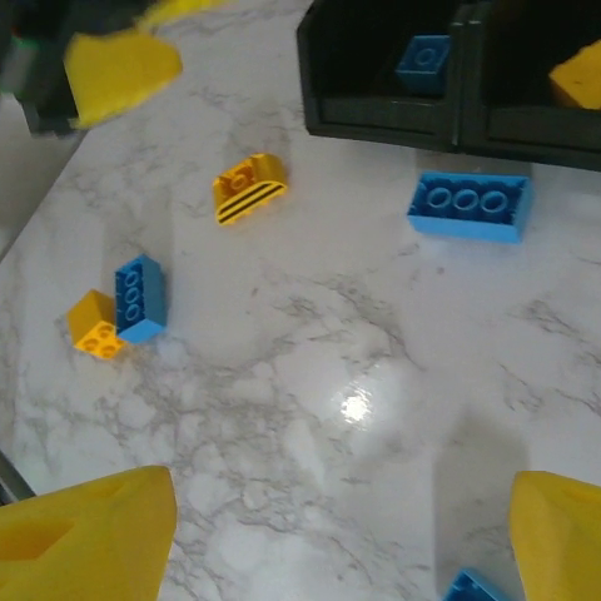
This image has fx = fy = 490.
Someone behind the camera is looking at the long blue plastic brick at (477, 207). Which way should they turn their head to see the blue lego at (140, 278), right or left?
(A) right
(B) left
(B)
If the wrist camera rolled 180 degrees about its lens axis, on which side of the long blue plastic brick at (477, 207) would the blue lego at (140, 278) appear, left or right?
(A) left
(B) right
(B)
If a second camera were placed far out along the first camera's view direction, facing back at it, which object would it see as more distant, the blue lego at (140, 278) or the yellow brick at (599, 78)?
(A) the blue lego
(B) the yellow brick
(B)
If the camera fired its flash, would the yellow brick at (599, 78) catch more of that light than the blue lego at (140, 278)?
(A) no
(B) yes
(B)
